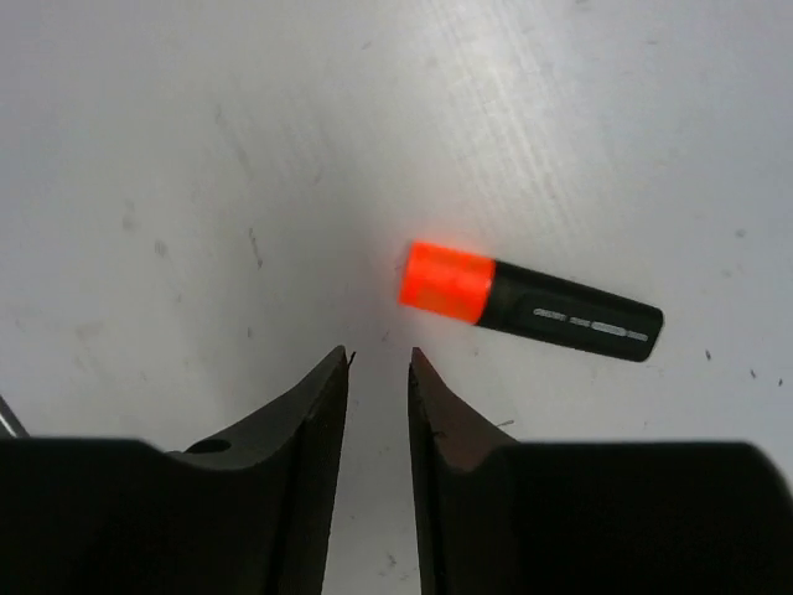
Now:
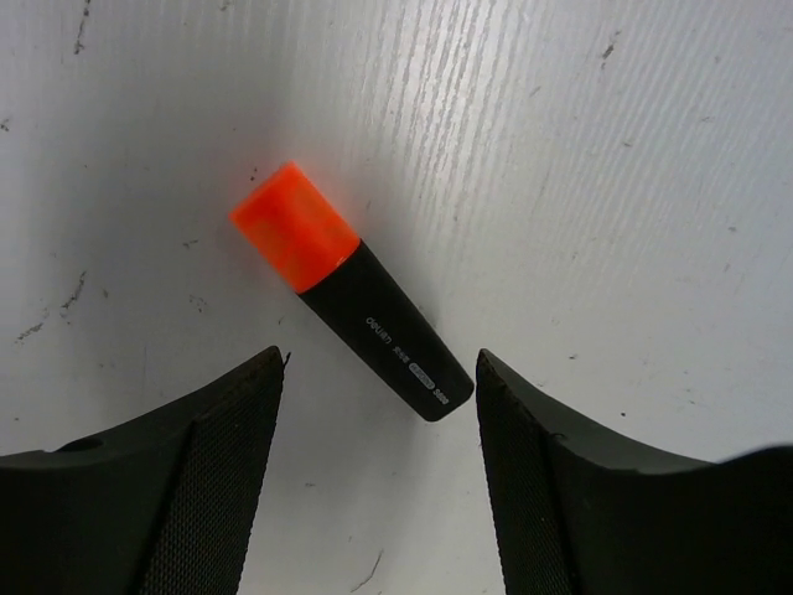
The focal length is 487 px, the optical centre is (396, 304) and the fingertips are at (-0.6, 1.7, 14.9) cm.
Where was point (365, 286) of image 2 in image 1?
[517, 290]
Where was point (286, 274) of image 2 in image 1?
[458, 316]
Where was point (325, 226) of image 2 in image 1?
[462, 268]
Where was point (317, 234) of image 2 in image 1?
[460, 278]
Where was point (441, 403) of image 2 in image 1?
[642, 341]
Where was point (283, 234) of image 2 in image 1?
[437, 293]
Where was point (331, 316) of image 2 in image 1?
[509, 326]
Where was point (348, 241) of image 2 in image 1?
[485, 268]
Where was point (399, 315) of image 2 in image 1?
[558, 294]
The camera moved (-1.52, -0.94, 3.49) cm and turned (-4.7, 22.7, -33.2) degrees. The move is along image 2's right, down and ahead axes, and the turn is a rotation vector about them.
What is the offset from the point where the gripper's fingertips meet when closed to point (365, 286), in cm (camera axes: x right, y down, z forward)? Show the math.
Same point in image 1: (517, 290)
Lens distortion: small
With the camera's turn undone = (517, 290) rotated by (4.7, -22.7, 33.2) degrees = (331, 265)
Shift in x = 331 - 365 = -34 px
Pixels from centre = 331 - 396 = -65 px
Depth = (focal length · move right - pixels from centre · move ahead) / shift = (487 · (-1.52) - (-65) · 3.49) / (-34) = (-740.24 - (-226.85)) / (-34) = -513.39 / (-34) = 15.1 cm
Right of the camera = (x - centre x) · depth / focal length = (365 - 396) · 15.1 / 487 = -1.0 cm
Down from the camera = (y - centre y) · depth / focal length = (286 - 304) · 15.1 / 487 = -0.6 cm
Offset = (right, down, depth) - fingertips = (-1.0, -0.6, 15.1) - (-0.6, 1.7, 14.9) = (-0.4, -2.3, 0.2) cm
Between the fingers? no
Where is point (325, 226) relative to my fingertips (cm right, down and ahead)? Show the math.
Same point in image 1: (462, 268)
Lens distortion: small
With the camera's turn undone = (462, 268) rotated by (4.7, -22.7, 33.2) degrees = (298, 216)
Shift in x = 298 - 325 = -27 px
Pixels from centre = 298 - 396 = -98 px
Depth = (focal length · move right - pixels from centre · move ahead) / shift = (487 · (-1.52) - (-98) · 3.49) / (-27) = (-740.24 - (-342.02)) / (-27) = -398.22 / (-27) = 14.7 cm
Right of the camera = (x - centre x) · depth / focal length = (325 - 396) · 14.7 / 487 = -2.1 cm
Down from the camera = (y - centre y) · depth / focal length = (226 - 304) · 14.7 / 487 = -2.4 cm
Offset = (right, down, depth) - fingertips = (-2.1, -2.4, 14.7) - (-0.6, 1.7, 14.9) = (-1.5, -4.1, -0.2) cm
Between the fingers? no
